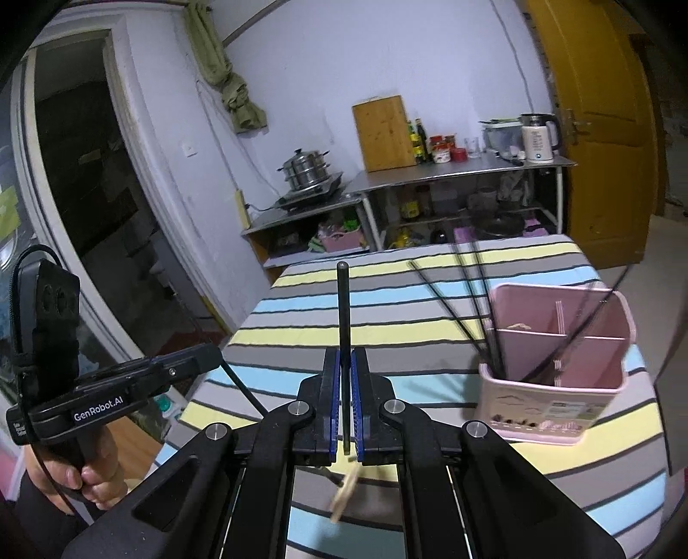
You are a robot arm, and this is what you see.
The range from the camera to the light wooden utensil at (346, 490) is 0.230 metres.
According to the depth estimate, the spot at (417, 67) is 1.073 metres from the camera.
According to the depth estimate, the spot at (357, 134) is 1.425 metres from the camera.
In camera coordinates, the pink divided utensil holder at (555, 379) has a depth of 0.164 metres.
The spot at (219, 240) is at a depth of 1.314 metres.
